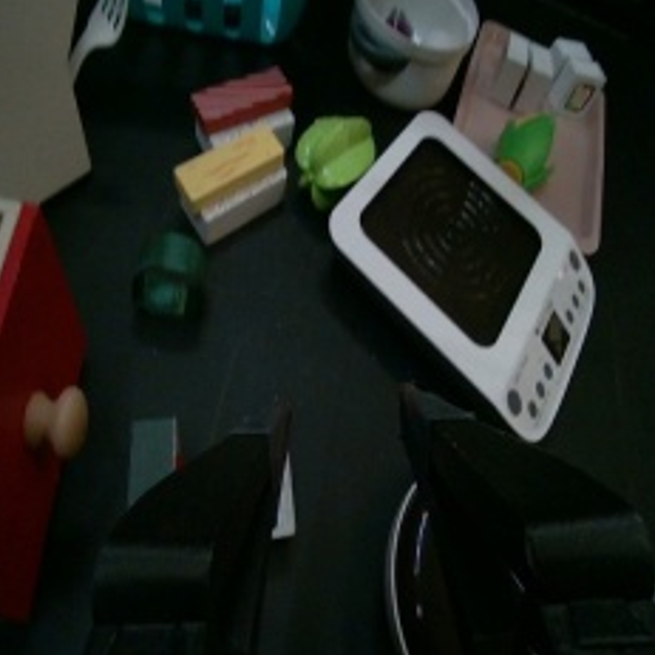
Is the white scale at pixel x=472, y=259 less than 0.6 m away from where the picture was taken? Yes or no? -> Yes
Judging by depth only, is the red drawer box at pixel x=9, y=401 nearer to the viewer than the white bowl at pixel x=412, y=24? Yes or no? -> Yes
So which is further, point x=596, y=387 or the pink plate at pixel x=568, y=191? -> The pink plate at pixel x=568, y=191 is further.
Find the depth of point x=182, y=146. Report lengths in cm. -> It's 33.3 cm away.
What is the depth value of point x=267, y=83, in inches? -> It's about 13.3 in away.
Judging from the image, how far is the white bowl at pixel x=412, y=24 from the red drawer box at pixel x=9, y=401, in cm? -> Close to 41.2 cm.
